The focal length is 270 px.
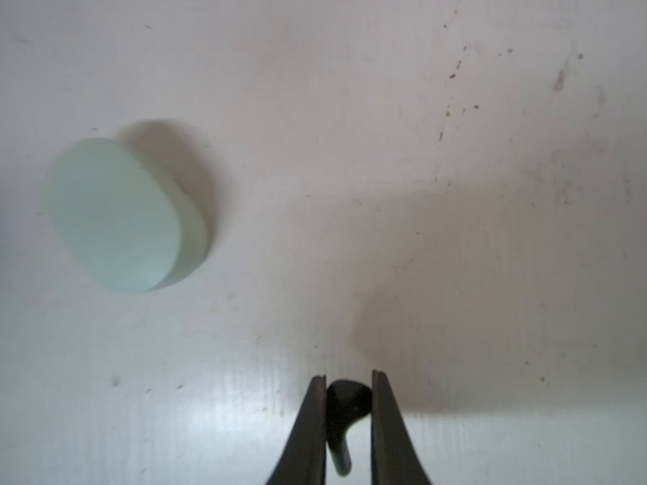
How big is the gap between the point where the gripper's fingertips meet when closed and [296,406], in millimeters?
37

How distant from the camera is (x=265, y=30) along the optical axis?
0.405 ft

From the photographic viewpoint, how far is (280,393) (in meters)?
0.12

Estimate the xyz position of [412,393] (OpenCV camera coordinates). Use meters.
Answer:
(0.039, 0.061, 0.116)

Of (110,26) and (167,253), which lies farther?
(110,26)

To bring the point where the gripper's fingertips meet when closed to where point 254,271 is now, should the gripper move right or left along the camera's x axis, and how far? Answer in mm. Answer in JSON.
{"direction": "left", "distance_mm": 37}

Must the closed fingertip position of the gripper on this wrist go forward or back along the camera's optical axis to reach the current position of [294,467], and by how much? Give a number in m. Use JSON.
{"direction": "back", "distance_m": 0.035}

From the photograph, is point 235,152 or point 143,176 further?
point 235,152

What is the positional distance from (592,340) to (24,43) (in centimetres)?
28.2

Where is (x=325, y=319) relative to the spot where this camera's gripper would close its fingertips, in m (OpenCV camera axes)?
(-0.006, -0.017, 0.024)

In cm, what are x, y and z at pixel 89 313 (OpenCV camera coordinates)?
(-10.3, 2.9, 13.1)

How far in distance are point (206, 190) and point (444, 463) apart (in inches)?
5.93

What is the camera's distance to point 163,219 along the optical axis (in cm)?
10.2

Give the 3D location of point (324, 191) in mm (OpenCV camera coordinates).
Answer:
(1, -21, 120)

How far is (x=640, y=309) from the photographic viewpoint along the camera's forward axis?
104mm

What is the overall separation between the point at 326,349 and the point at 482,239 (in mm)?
81

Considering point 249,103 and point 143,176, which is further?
point 249,103

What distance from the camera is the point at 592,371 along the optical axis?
10.6 centimetres

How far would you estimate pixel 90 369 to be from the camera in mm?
131

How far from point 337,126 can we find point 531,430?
0.15m

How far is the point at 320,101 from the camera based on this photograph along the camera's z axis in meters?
0.12

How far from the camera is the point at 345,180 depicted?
0.12 meters

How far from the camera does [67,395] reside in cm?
13.3

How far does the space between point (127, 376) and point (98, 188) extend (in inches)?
3.04

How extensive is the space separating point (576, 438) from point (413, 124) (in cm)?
14.3
